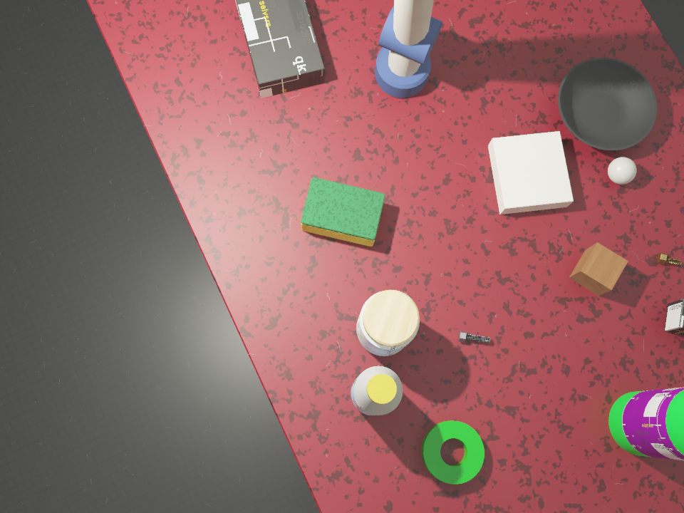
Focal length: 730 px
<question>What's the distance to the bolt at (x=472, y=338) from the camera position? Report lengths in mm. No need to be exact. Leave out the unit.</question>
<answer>890</answer>
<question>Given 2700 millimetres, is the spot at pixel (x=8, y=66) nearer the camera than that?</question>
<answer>yes</answer>
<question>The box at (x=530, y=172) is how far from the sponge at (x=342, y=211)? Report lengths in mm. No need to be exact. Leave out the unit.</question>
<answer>245</answer>
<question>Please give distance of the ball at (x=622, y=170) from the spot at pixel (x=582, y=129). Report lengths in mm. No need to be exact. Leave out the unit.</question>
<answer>81</answer>
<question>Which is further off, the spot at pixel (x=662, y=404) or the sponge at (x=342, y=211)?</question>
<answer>sponge at (x=342, y=211)</answer>
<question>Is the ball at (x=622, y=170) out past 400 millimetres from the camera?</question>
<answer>yes</answer>
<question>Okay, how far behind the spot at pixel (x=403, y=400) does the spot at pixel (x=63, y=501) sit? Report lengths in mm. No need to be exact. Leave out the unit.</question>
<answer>597</answer>
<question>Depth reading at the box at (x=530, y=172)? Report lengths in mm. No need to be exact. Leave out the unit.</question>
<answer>919</answer>
